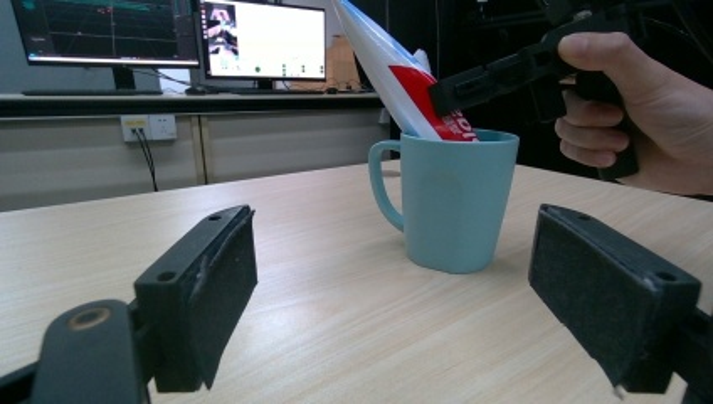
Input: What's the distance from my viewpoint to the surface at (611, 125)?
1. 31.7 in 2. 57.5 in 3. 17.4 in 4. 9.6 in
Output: 4
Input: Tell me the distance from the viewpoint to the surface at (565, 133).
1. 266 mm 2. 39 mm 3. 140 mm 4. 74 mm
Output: 1
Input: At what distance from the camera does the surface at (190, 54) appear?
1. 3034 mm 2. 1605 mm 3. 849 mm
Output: 2
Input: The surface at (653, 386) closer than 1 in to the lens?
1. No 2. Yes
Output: 1
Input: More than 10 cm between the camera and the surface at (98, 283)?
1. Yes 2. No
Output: 1
